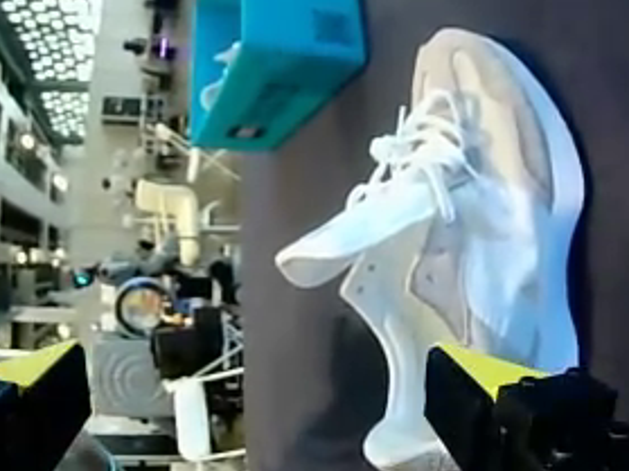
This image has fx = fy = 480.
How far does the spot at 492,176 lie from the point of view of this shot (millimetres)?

Estimated at 250 millimetres.

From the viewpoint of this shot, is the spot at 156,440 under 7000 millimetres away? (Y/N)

Y

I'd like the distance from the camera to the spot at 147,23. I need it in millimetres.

That's 6195 millimetres.

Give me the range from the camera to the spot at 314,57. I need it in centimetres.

47.4 centimetres, roughly.

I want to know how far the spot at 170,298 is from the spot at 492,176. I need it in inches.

approx 124.1 inches

